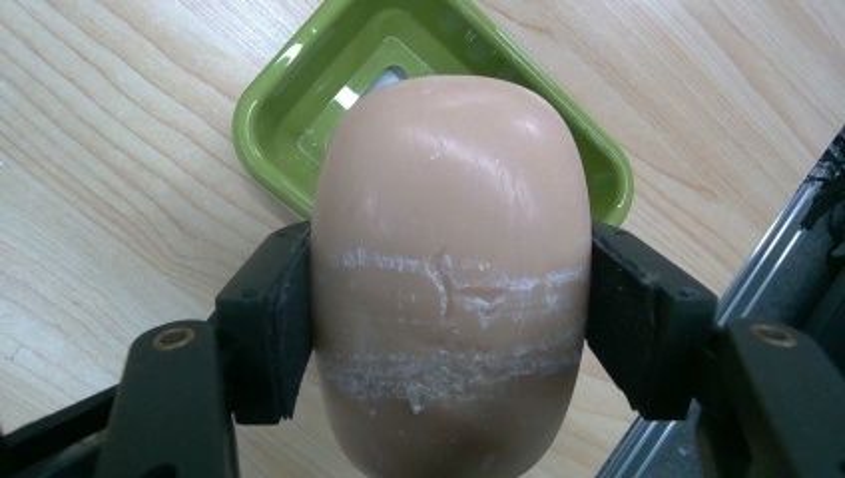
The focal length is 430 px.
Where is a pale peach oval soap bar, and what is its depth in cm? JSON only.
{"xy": [449, 230], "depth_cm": 7.4}
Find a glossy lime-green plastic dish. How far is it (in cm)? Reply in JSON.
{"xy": [367, 40], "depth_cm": 16.6}
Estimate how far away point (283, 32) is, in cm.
17.1
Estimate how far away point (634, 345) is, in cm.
7.6
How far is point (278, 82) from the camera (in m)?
0.139
